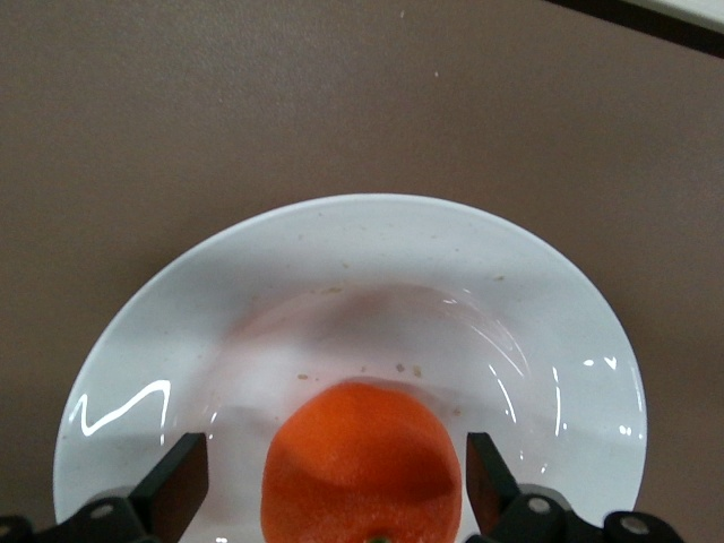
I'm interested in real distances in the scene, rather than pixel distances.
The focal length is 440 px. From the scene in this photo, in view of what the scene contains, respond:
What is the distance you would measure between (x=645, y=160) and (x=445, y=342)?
116 millimetres

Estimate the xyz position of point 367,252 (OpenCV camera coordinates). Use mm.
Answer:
(1, -8, 155)

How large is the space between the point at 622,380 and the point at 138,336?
0.596ft

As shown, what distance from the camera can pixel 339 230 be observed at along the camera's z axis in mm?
147

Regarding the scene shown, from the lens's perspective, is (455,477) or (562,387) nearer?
(455,477)

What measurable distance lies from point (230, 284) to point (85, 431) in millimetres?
74

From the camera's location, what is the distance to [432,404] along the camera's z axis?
0.19 m

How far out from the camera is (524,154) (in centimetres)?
17.9

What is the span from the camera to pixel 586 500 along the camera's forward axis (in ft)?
0.62

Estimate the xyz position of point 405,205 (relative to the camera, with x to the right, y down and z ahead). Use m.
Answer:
(0.013, -0.023, 0.142)

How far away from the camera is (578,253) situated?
19.2cm

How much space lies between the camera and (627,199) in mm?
189

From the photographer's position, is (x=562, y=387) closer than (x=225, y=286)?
No

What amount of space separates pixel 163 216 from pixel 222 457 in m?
0.10

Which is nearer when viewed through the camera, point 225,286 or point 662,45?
point 225,286

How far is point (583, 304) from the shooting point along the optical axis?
16.0 cm

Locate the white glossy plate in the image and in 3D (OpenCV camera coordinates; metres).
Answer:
[372, 261], at (0.003, -0.005, 0.158)

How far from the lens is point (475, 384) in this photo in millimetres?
192
